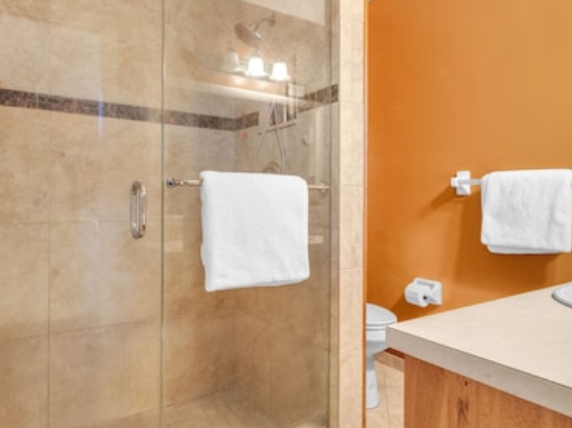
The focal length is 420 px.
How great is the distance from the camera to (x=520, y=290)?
5.92ft

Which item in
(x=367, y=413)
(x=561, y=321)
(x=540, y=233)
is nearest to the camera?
(x=561, y=321)

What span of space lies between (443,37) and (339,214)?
1.19 m

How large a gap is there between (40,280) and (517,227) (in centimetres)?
193

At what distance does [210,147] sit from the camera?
1.58m

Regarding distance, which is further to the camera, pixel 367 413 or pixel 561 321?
pixel 367 413

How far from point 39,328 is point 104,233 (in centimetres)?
44

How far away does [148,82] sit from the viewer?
5.71 feet

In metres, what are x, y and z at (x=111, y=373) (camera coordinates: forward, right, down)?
(1.80, -0.74, 0.67)

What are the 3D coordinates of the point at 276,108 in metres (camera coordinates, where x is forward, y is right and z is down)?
(1.62, -0.03, -0.41)

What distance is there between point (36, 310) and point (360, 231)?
4.32 ft

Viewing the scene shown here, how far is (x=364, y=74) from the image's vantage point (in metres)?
1.58

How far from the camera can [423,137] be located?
86.3 inches

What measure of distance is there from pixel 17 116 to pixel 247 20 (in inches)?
38.1

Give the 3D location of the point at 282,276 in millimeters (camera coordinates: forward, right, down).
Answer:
(1437, -9, 212)

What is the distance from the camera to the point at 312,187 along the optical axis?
5.14 ft

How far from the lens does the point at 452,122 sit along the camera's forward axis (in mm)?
2044

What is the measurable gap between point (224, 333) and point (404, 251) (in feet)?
3.57

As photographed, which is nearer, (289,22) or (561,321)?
(561,321)

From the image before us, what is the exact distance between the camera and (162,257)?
172 centimetres

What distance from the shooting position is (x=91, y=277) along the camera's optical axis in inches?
69.7

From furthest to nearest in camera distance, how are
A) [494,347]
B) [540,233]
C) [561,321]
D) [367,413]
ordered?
[367,413]
[540,233]
[561,321]
[494,347]
